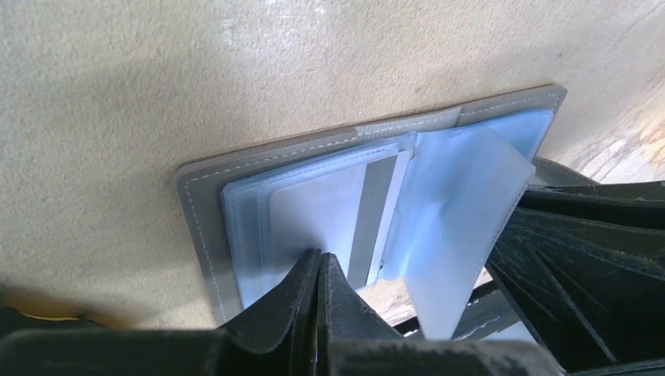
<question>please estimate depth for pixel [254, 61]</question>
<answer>Roughly 9.6 cm from the viewpoint.</answer>
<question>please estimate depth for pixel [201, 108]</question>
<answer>Roughly 9.8 cm from the viewpoint.</answer>
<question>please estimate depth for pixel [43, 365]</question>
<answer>Roughly 3.0 cm from the viewpoint.</answer>
